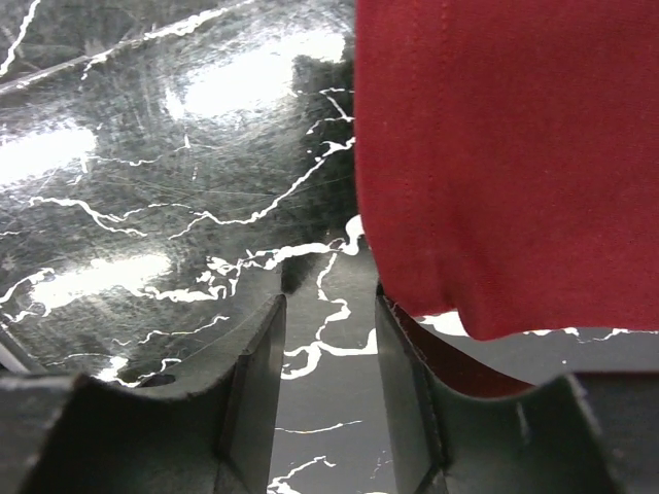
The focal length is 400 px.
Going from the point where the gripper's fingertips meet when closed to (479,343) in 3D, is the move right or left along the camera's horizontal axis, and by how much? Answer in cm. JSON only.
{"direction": "right", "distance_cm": 5.9}

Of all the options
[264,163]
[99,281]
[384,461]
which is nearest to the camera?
[264,163]

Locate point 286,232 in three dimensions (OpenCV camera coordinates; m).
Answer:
(-0.016, -0.007, 0.140)

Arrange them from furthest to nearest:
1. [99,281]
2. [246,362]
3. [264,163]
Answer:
[99,281] → [264,163] → [246,362]

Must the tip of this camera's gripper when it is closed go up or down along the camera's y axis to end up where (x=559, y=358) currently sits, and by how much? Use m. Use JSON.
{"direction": "down", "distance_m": 0.023}

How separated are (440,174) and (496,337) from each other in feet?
0.224

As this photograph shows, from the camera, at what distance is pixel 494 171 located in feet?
0.392

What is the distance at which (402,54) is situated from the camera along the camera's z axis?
0.106 metres

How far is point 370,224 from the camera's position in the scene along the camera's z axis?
13.3 centimetres

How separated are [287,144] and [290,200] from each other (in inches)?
0.74

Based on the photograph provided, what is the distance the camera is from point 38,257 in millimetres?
160

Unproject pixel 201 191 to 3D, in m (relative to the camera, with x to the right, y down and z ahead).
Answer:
(-0.045, -0.020, 0.135)

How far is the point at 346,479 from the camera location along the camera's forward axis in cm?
22.5

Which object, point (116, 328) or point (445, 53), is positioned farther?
point (116, 328)

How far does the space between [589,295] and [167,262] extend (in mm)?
154

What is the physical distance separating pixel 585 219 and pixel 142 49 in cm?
14.1

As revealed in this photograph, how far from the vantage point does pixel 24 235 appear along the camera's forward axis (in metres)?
0.154

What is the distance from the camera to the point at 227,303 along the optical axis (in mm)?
162

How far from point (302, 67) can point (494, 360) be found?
13.2 centimetres

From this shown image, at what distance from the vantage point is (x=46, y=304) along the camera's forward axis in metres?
0.174

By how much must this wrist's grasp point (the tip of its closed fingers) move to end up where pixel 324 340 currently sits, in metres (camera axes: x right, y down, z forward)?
(-0.002, 0.017, 0.018)

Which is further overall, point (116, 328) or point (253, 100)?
point (116, 328)

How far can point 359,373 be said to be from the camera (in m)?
0.176

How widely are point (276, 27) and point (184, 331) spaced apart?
0.126m

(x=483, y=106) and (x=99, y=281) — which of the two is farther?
(x=99, y=281)

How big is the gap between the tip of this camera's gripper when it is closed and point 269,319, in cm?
3.7

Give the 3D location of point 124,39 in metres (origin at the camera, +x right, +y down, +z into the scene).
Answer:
(-0.059, -0.059, 0.112)
